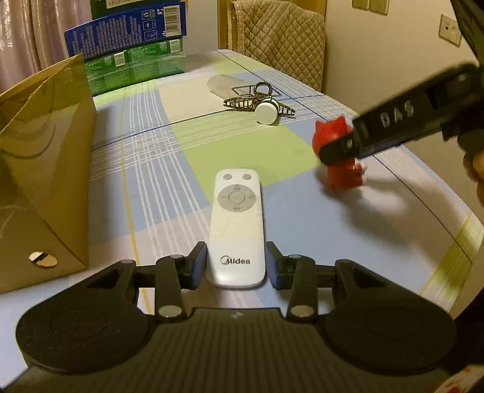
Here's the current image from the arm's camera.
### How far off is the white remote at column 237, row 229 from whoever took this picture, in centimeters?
Around 17.0 centimeters

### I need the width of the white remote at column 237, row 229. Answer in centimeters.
Around 4.2 centimeters

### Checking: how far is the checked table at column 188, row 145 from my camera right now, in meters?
Around 0.277 meters

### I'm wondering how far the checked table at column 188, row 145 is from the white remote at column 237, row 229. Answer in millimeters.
Around 152 millimeters

